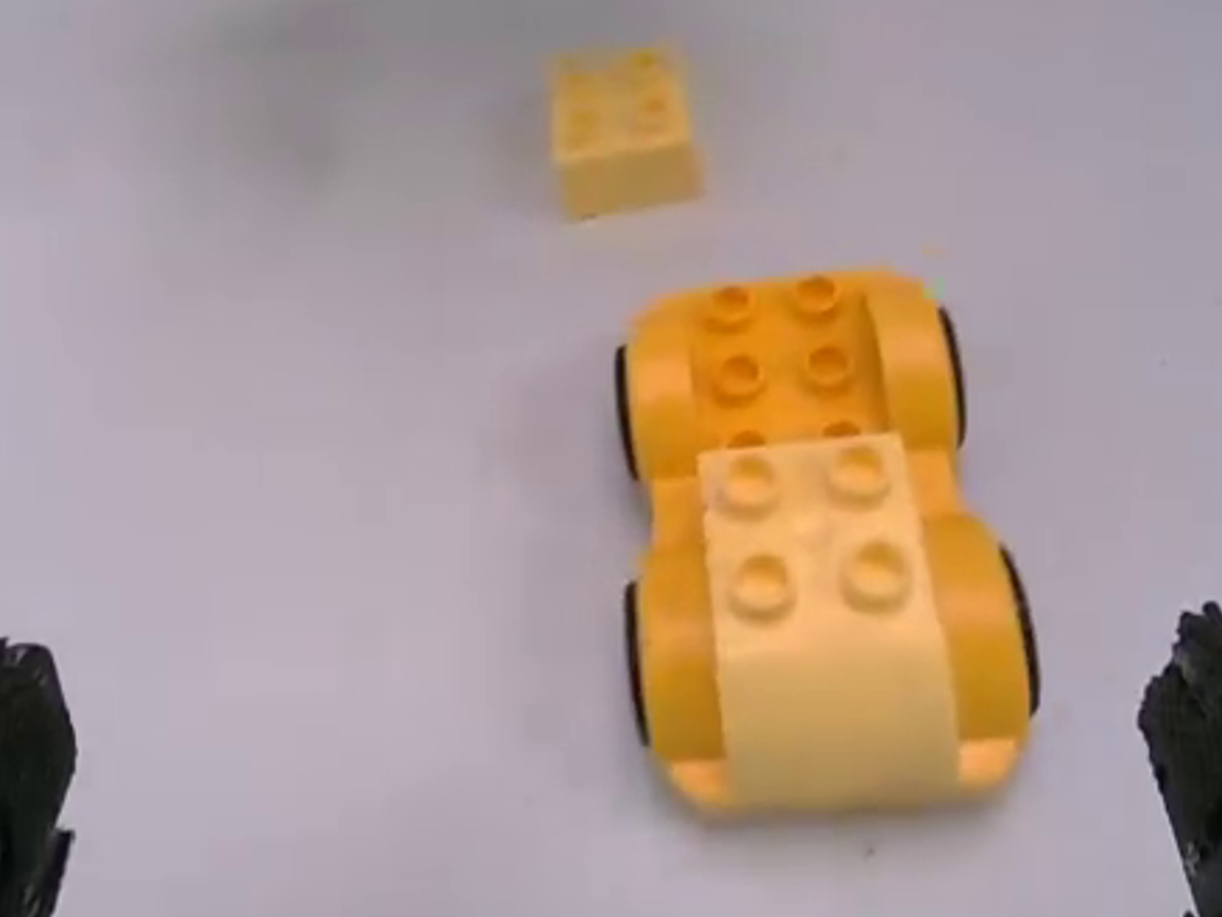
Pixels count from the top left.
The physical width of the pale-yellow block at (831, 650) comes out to 0.03m.
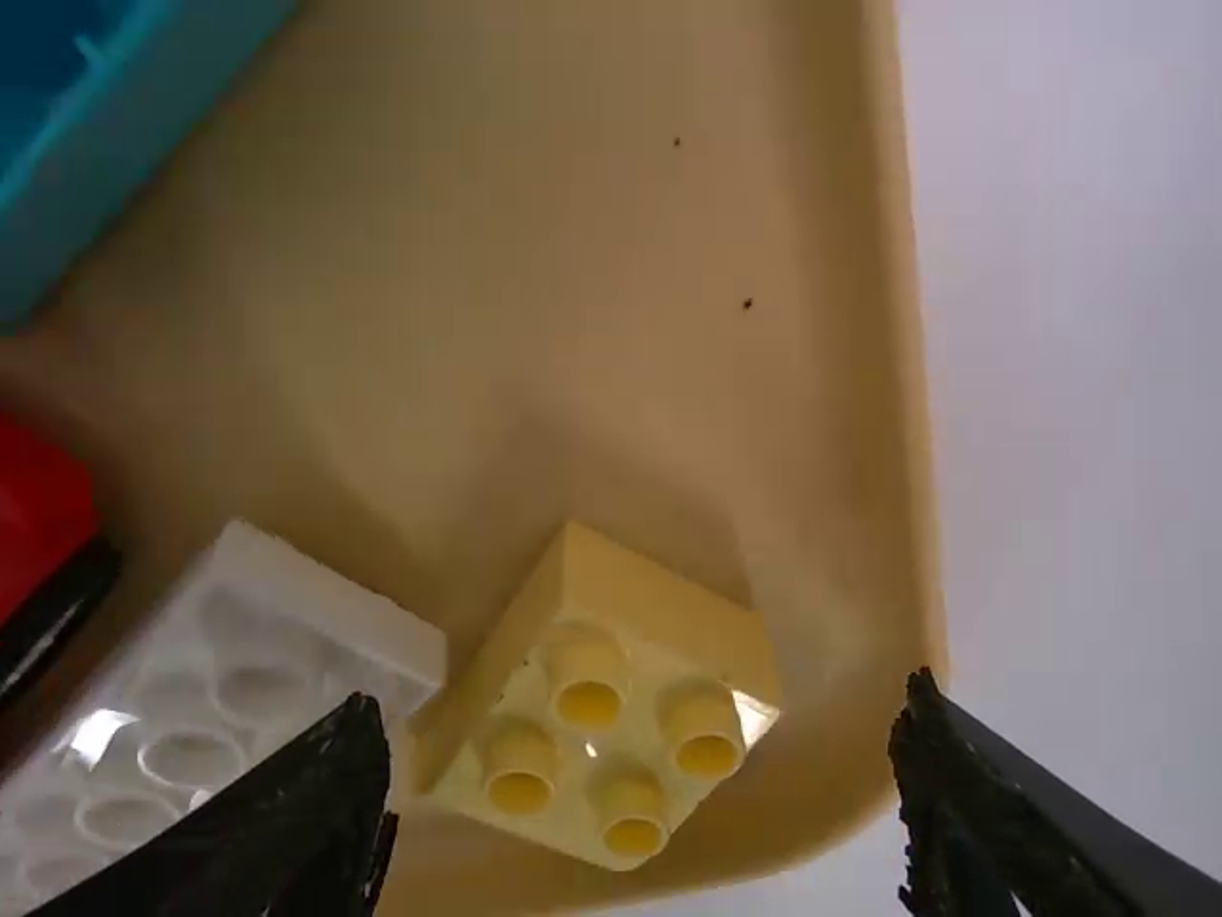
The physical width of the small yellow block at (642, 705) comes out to 0.04m.
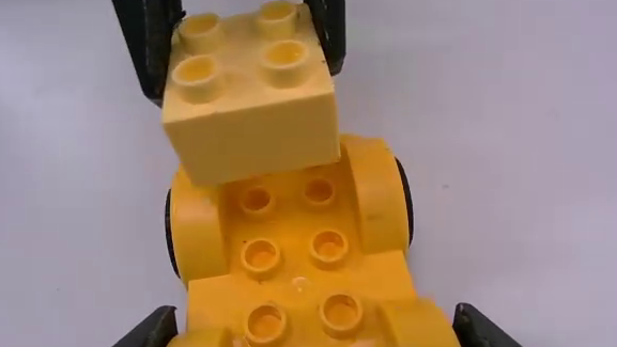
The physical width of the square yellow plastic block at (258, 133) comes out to 0.03m.
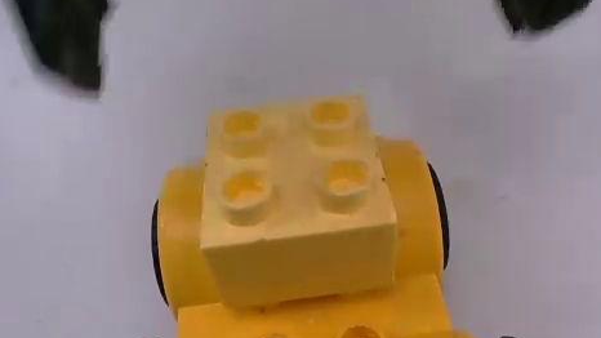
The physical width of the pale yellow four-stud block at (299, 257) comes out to 0.03m.
